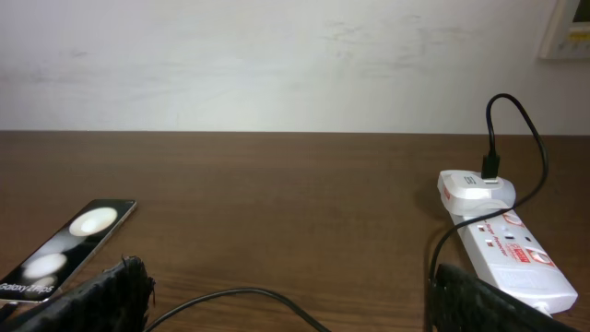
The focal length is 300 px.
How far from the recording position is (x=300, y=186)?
45.4cm

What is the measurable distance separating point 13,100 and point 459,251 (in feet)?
3.092

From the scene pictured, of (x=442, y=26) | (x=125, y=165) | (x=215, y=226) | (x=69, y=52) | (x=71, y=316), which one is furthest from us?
(x=69, y=52)

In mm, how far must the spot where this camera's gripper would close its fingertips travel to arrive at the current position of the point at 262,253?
255

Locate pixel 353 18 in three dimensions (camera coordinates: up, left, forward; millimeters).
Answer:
(255, -107, 521)

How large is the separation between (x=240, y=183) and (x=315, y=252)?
18.9 cm

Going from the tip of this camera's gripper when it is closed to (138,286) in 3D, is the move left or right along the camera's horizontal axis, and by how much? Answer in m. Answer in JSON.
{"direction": "left", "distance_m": 0.046}

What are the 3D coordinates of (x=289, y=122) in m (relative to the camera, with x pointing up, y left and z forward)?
(0.090, 0.005, 0.631)

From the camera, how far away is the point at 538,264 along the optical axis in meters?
0.273

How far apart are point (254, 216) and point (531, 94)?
1.782 ft

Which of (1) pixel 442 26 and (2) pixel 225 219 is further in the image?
(1) pixel 442 26

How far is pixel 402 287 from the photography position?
0.290m

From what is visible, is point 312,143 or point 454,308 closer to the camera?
point 454,308

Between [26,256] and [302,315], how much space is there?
0.338m

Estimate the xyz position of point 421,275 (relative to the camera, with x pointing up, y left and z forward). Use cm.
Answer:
(-11.1, -13.1, 30.0)

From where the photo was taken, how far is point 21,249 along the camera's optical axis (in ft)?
1.196

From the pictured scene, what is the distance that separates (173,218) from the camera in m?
0.404

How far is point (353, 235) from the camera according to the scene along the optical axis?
0.356 metres

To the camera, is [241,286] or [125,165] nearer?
[241,286]

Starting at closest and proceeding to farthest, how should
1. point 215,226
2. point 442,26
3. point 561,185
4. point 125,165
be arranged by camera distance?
point 215,226, point 561,185, point 442,26, point 125,165

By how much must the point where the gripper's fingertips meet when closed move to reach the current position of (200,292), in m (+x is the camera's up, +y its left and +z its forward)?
(-0.092, 0.091, 0.202)

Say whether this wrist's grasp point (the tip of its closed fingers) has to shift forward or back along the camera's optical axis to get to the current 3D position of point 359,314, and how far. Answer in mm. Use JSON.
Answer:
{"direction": "forward", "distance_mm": 172}

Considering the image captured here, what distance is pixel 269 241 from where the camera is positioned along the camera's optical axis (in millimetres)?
355

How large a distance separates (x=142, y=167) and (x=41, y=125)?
1.311ft

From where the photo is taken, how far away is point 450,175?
1.164 ft

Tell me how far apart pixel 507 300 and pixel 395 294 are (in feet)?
0.784

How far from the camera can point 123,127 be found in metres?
0.690
